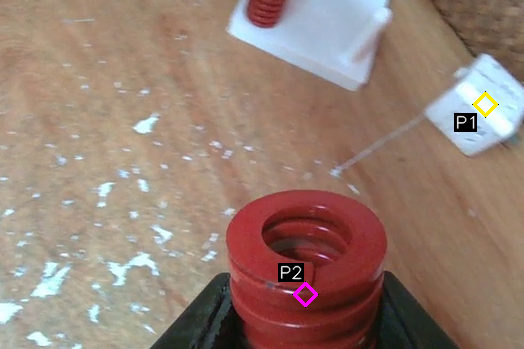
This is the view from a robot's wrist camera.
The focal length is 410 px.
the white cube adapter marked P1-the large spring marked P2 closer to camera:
The large spring.
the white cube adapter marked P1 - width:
7.2 cm.
